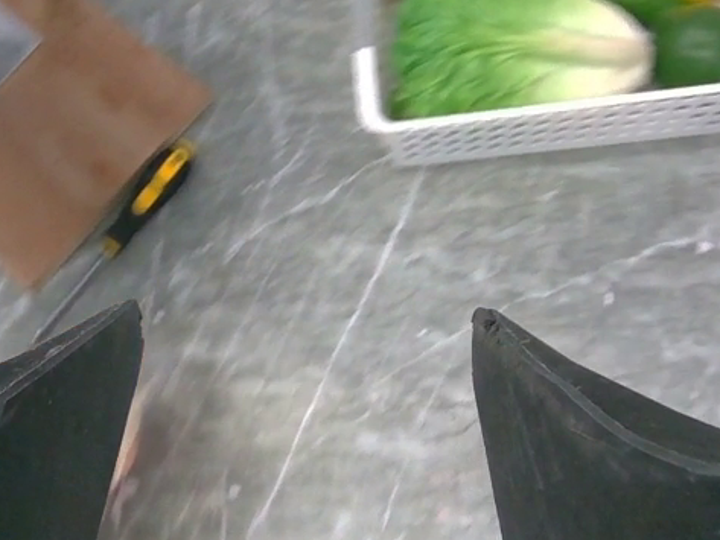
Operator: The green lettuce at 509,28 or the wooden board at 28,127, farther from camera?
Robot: The wooden board is more distant.
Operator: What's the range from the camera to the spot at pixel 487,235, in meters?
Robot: The spot at pixel 487,235 sits about 0.486 m away.
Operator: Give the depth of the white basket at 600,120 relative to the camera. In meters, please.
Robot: The white basket at 600,120 sits about 0.440 m away.
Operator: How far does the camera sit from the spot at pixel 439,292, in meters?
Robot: Its depth is about 0.480 m.
